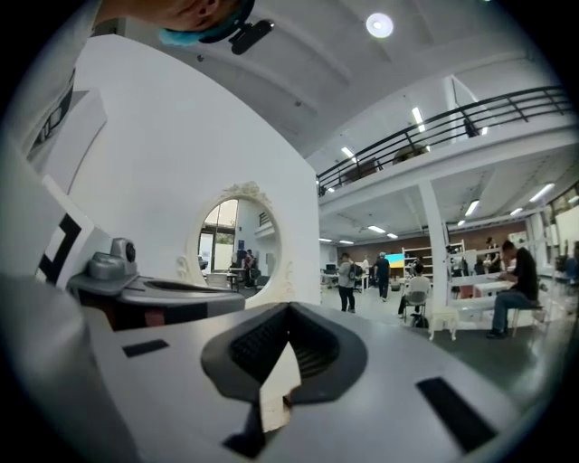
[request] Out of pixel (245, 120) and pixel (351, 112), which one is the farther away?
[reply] pixel (351, 112)
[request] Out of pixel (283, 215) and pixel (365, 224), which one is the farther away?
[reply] pixel (365, 224)
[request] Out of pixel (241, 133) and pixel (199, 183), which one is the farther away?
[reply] pixel (241, 133)
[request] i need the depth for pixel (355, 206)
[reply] about 319.3 cm
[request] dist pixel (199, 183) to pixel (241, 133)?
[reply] about 47.8 cm
